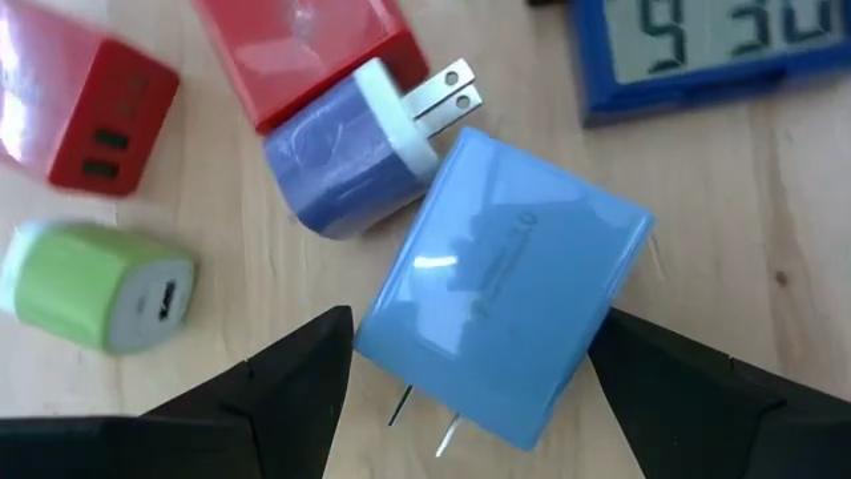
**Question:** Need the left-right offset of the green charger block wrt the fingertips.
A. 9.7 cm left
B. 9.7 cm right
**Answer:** A

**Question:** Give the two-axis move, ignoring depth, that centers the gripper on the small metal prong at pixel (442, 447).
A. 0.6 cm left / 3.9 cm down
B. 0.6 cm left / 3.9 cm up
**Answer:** A

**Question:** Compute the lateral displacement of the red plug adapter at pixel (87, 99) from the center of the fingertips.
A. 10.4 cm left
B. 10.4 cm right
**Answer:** A

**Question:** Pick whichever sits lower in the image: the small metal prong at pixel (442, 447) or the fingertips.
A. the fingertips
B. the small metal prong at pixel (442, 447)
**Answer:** B

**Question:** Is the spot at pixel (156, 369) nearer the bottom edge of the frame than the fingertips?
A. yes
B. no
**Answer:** A

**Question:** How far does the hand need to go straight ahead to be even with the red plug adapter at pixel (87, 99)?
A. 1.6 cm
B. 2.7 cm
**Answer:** B

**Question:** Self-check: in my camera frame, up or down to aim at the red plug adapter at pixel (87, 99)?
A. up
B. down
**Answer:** A

